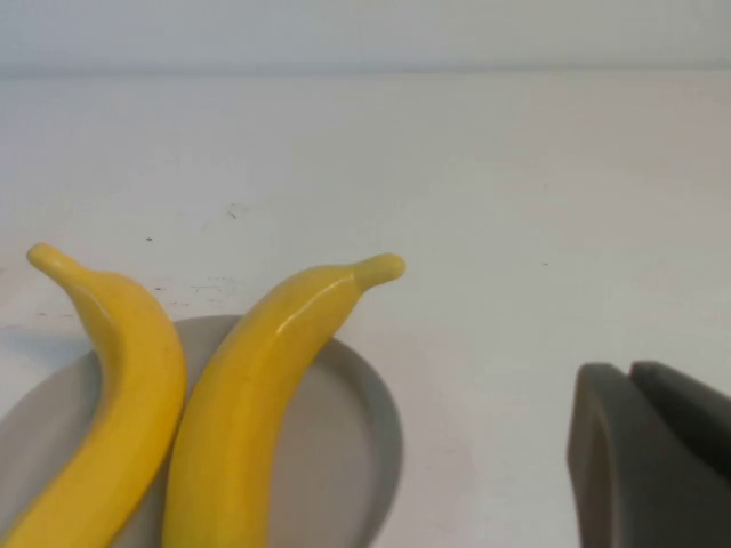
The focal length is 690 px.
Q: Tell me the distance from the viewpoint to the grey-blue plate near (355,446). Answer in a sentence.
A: I'd say 34.3 cm.
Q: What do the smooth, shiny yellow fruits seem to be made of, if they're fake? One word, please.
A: Plastic
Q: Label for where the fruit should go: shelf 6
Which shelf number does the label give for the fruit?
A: The label says the fruit should go on shelf 6.
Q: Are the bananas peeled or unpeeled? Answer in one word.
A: Unpeeled
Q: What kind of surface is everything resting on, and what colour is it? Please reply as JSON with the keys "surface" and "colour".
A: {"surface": "flat tabletop", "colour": "white"}
